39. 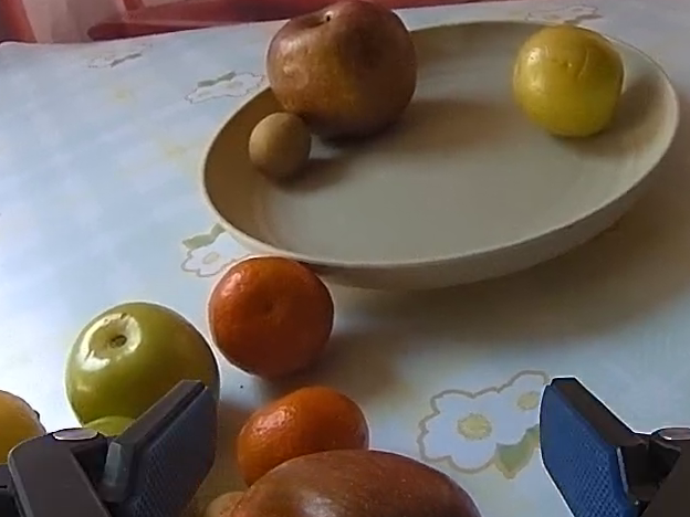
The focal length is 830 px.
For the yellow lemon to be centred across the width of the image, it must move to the left.
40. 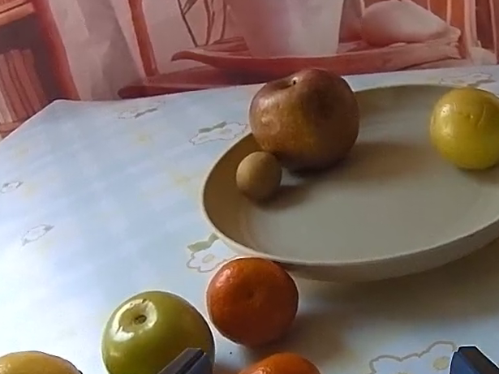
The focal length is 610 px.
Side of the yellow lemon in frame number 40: right.
